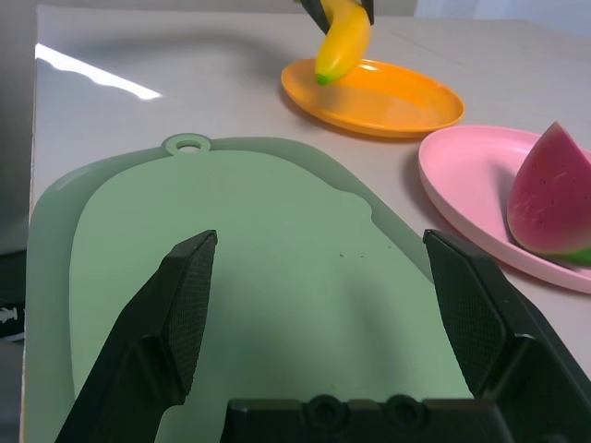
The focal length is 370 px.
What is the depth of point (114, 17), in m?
0.53
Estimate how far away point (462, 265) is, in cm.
10.1
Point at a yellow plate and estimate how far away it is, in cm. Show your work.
Pixel: (384, 99)
Edge pixels: (283, 85), (464, 111)
Span in the image = sqrt((464 - 283)^2 + (111 - 85)^2) = 183 px
True span ≈ 19.2 cm
Distance = focal length * true span / span in the image = 370 * 19.2 / 183 = 38.8 cm
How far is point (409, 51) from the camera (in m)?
0.56
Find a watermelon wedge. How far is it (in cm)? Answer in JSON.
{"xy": [548, 211], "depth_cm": 22.5}
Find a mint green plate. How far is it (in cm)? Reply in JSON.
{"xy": [323, 308], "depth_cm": 19.5}
